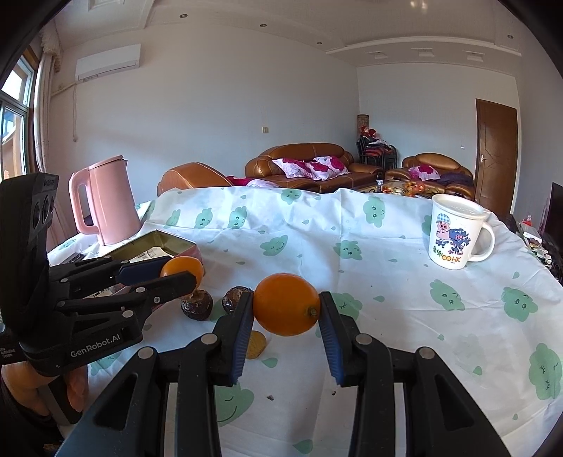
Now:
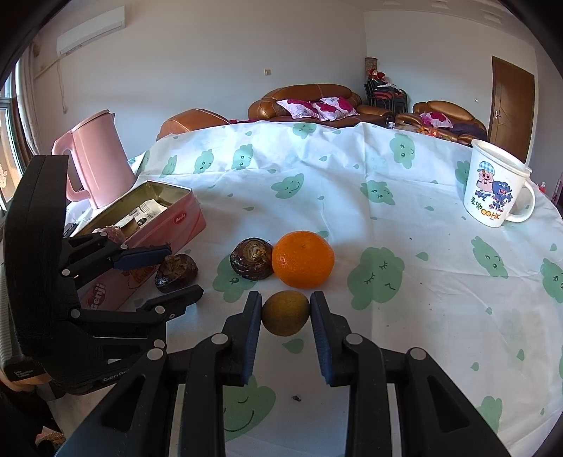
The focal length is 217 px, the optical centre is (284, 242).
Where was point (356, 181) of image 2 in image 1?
[331, 241]
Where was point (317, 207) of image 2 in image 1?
[296, 263]
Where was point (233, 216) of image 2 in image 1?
[227, 268]
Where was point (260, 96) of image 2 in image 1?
[257, 154]
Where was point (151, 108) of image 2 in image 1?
[154, 155]
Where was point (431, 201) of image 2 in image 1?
[396, 254]
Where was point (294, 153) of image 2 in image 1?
[281, 216]
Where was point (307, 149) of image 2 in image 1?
[292, 213]
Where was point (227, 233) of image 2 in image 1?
[222, 281]
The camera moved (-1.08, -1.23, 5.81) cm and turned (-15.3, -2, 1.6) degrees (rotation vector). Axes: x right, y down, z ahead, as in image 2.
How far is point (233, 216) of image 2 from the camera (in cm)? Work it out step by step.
Same point in image 1: (227, 268)
Lens distortion: small
Corrected for the turn = (227, 268) rotated by (15.3, 2, -1.6) degrees = (235, 211)
Parallax in y = 211 - 216 = -5 px, too small to triangulate
Estimated depth ≈ 25.2 cm
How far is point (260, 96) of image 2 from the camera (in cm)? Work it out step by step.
Same point in image 1: (257, 154)
Lens distortion: too large to triangulate
Estimated depth ≈ 234.2 cm
